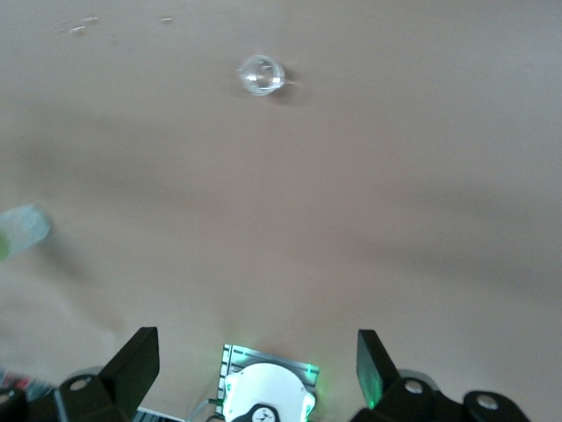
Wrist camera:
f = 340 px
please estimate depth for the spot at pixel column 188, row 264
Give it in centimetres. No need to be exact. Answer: 63 cm
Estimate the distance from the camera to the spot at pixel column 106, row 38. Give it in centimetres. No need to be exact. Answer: 50 cm
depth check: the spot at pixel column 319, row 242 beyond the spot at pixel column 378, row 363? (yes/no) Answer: Yes
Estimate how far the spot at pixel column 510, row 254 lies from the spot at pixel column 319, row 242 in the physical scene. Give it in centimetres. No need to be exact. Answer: 30 cm
